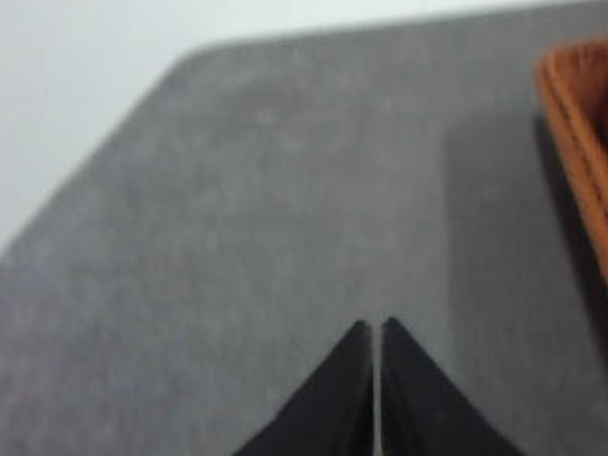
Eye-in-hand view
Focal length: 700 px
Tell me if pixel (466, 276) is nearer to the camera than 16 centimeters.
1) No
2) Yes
1
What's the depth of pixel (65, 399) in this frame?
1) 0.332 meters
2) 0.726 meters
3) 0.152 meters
1
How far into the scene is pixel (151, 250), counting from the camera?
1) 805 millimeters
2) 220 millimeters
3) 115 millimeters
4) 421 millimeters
4
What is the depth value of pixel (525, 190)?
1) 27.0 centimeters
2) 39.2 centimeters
2
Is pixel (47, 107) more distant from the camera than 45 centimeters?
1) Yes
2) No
1
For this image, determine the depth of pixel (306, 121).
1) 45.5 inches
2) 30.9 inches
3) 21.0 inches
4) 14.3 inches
3
